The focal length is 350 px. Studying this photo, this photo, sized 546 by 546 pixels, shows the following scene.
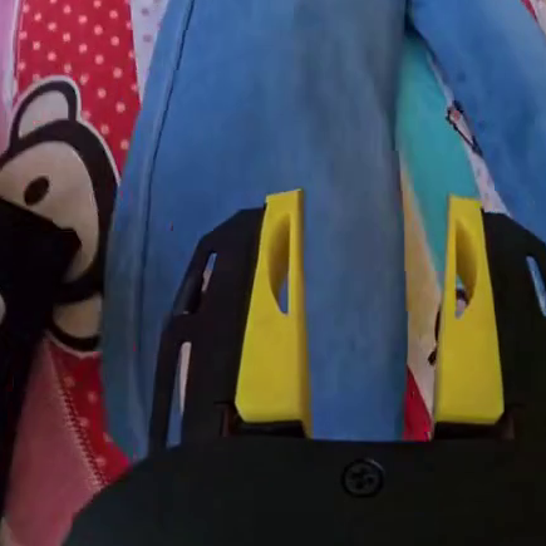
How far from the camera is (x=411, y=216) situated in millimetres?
305

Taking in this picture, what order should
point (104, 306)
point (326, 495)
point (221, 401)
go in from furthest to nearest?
point (104, 306) → point (221, 401) → point (326, 495)

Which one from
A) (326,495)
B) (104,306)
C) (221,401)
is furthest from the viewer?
(104,306)

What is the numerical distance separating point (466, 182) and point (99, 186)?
0.345m

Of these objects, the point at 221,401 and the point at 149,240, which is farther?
the point at 149,240

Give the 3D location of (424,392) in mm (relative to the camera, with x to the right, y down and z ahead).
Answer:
(129, 112, 294)

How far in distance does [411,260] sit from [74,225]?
0.275m

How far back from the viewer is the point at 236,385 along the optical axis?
0.076 metres

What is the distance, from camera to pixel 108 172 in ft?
0.802

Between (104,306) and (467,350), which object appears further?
(104,306)

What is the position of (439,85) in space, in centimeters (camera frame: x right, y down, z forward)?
(18.2, -21.0, 32.9)

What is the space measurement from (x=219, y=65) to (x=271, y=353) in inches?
9.78

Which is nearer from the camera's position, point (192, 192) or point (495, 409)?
point (495, 409)

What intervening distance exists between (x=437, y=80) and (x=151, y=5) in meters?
0.312

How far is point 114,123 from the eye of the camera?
0.244 m

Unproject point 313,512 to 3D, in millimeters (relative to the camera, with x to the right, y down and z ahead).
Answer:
(4, 38, 50)

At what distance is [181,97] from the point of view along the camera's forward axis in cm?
24.8

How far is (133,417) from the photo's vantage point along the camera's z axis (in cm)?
24.4

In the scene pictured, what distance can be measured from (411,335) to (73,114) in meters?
0.328

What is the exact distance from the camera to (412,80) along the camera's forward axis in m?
0.316

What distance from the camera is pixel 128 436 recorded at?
0.243m

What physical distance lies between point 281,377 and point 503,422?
0.152 ft

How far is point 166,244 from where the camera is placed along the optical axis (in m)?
0.249
